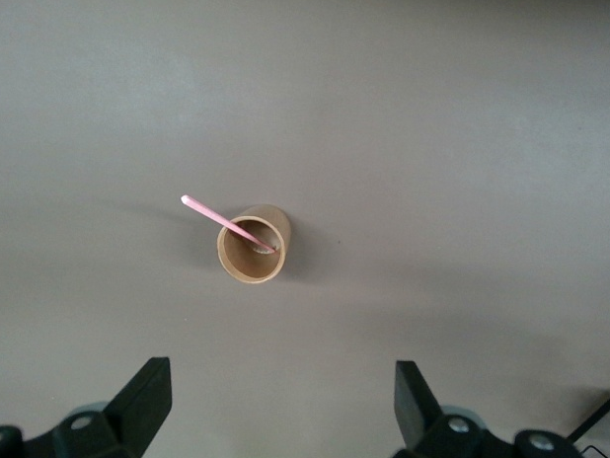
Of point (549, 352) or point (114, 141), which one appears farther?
point (549, 352)

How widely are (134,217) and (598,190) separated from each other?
27.13 inches

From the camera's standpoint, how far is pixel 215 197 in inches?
22.27

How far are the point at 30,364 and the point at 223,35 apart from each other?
0.600 metres

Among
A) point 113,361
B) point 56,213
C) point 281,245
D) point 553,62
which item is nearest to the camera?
point 281,245

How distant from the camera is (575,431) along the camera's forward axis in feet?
2.036

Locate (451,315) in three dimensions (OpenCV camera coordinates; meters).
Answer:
(0.229, 0.135, 0.590)

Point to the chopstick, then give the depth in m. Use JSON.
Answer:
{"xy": [224, 220], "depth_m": 0.421}

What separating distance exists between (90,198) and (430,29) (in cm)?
54.5

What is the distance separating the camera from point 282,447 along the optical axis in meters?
0.641

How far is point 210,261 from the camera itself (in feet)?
1.914

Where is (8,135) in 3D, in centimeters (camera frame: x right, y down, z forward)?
(-43.0, -13.5, 55.6)

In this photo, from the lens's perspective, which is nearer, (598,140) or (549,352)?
(598,140)

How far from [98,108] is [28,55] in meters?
0.115

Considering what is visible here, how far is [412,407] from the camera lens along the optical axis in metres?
0.122

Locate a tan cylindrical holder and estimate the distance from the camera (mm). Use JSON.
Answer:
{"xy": [254, 258], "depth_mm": 536}

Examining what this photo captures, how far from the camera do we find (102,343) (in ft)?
2.010

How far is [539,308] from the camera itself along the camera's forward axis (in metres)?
0.585

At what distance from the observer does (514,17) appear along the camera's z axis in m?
0.510
